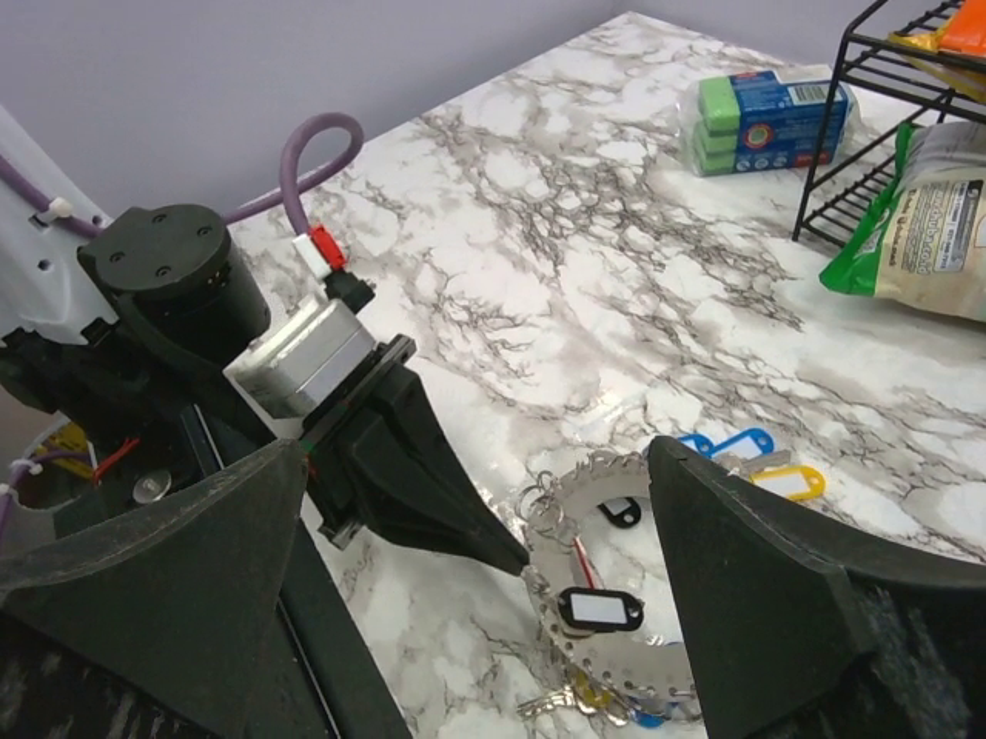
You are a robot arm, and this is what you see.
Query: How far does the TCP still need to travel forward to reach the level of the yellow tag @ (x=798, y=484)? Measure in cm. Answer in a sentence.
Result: Counting only the direction the gripper points, the yellow tag @ (x=798, y=484) is ahead of the jaw tips by 10.7 centimetres.
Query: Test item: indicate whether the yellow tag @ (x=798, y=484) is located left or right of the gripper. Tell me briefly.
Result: Measured against the claw, the yellow tag @ (x=798, y=484) lies right.
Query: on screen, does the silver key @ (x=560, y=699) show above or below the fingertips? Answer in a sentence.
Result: In the image, the silver key @ (x=560, y=699) is below the fingertips.
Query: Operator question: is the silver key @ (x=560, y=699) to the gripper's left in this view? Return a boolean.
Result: false
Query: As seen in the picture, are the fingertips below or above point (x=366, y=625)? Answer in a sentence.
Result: The fingertips appear above point (x=366, y=625) in the picture.
